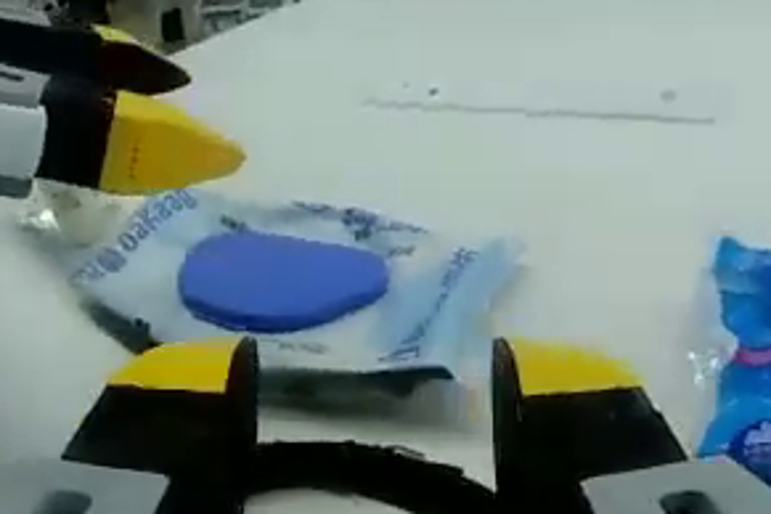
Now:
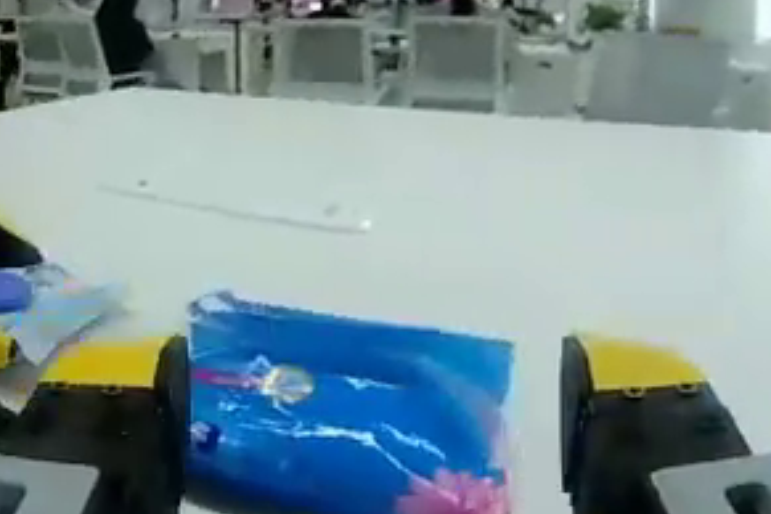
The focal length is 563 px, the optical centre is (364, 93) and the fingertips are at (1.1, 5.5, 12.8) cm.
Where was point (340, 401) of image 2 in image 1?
out of view
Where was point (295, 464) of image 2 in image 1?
out of view
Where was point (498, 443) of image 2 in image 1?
out of view
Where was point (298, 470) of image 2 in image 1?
out of view
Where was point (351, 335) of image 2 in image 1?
out of view
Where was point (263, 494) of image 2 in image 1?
out of view
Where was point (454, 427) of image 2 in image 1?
out of view
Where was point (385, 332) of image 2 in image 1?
out of view
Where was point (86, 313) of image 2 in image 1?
[488, 285]
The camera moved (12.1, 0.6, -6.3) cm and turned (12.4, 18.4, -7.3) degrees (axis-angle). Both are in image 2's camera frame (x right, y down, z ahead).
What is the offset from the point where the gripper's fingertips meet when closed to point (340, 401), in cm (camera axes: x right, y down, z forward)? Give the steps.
Match in image 1: out of view, so can't triangulate
Estimated depth ≈ 18.0 cm
Right of the camera ≈ -0.9 cm
Down from the camera ≈ 11.1 cm
Offset = (right, down, depth) - fingertips = (-0.9, 11.1, 18.0) - (1.1, 5.5, 12.8) = (-2.0, 5.6, 5.2) cm
Between the fingers? no
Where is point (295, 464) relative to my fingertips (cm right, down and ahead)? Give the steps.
Match in image 1: out of view, so can't triangulate
Estimated depth ≈ 15.7 cm
Right of the camera ≈ -2.3 cm
Down from the camera ≈ 12.4 cm
Offset = (right, down, depth) - fingertips = (-2.3, 12.4, 15.7) - (1.1, 5.5, 12.8) = (-3.4, 6.9, 2.9) cm
Between the fingers? no
